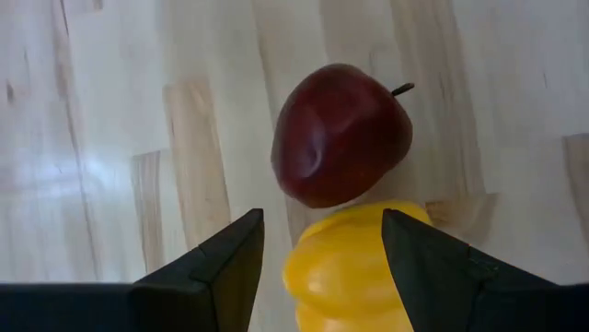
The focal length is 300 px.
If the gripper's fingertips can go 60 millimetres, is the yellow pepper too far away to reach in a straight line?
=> no
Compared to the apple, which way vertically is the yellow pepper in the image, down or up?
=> down
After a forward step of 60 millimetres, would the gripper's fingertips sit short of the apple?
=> no
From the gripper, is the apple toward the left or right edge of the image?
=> right
